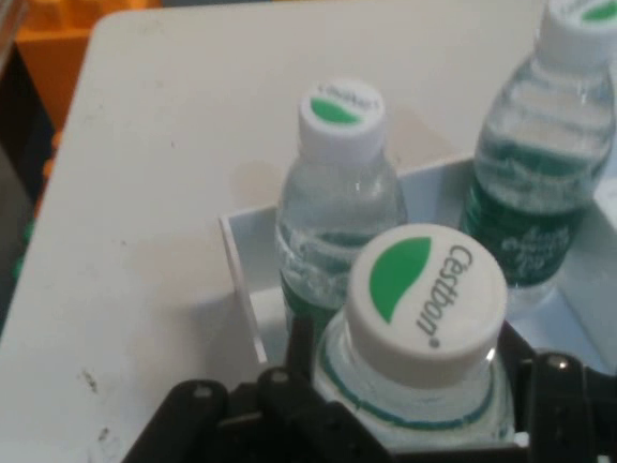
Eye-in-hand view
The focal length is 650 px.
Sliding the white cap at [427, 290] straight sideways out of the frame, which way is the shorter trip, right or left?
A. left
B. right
B
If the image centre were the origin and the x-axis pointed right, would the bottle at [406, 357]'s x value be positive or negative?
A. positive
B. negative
A
